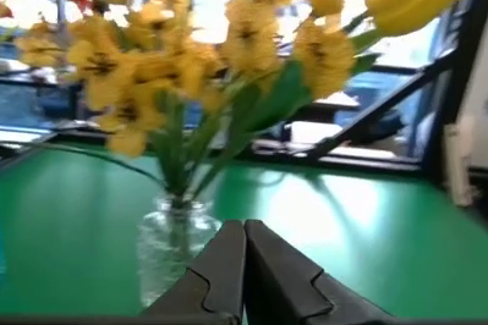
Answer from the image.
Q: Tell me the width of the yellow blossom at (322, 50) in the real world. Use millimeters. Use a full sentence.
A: For the yellow blossom at (322, 50), the width is 23 millimeters.
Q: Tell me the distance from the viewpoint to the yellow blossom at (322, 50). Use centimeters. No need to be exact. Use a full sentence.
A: Seen from the camera, the yellow blossom at (322, 50) lies at a depth of 17 centimeters.
